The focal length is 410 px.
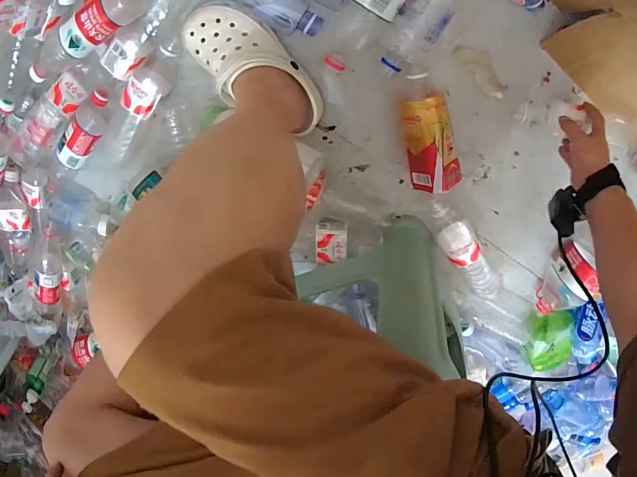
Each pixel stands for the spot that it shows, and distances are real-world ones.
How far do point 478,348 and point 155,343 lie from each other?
2.542 ft

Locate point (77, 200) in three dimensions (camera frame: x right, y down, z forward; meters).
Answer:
(-0.453, -0.052, 0.667)

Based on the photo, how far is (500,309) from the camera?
29.86 inches

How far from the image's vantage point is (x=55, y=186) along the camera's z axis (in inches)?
25.60

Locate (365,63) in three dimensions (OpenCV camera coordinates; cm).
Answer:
(6.0, -23.8, 52.1)

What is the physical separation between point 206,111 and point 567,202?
0.510 metres

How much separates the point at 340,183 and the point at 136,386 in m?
0.484

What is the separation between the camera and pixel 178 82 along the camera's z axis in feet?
1.854

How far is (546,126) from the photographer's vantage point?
549 millimetres

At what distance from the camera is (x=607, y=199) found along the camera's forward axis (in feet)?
1.231

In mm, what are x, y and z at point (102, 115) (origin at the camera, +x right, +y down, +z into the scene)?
(-358, -181, 575)

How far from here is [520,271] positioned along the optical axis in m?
0.722

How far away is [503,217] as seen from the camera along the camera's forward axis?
2.157ft

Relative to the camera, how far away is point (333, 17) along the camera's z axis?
470mm

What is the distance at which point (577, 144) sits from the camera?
1.425 feet
